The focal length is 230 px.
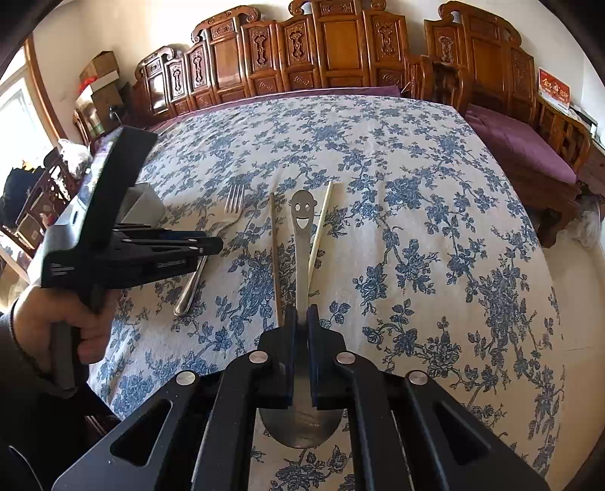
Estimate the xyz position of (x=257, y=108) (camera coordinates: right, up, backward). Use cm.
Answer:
(-12.8, 43.1, -57.9)

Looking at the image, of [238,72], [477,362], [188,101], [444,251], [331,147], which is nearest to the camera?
[477,362]

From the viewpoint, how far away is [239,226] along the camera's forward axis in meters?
0.269

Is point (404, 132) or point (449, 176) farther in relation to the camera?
point (404, 132)

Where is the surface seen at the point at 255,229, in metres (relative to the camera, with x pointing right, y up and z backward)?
(-0.053, 0.030, -0.262)

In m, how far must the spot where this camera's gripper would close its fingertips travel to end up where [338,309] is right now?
0.067

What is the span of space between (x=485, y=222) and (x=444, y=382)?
0.637 ft

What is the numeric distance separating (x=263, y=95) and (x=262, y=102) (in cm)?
71.4

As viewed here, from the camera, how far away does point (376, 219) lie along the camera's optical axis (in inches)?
9.42

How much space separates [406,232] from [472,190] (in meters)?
0.145

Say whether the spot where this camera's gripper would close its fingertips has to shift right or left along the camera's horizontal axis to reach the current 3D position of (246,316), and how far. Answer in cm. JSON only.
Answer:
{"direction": "left", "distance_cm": 4.9}

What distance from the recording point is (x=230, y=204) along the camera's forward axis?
299mm

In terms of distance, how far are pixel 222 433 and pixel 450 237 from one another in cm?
25.2

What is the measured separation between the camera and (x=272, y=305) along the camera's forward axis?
20.1cm

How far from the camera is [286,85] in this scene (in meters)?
1.080

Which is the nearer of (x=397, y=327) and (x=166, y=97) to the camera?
(x=397, y=327)

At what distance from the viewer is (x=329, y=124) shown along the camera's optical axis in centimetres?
41.7

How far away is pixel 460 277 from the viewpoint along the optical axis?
18.1 cm

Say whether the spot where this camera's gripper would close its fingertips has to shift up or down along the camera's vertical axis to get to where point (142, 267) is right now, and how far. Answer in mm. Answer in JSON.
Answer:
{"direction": "up", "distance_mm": 28}

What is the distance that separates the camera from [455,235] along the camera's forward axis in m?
0.211

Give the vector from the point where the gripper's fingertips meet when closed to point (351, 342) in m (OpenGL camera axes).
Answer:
(0.038, -0.032, -0.040)

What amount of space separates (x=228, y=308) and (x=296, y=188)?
17.5 centimetres

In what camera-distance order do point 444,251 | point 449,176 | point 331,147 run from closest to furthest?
point 444,251 < point 449,176 < point 331,147

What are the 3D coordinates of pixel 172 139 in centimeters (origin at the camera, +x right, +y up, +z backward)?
(-40.4, 36.4, -58.4)

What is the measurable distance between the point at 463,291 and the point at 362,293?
9.8 centimetres

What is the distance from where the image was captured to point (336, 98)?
0.538 m

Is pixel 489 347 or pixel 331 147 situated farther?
pixel 331 147
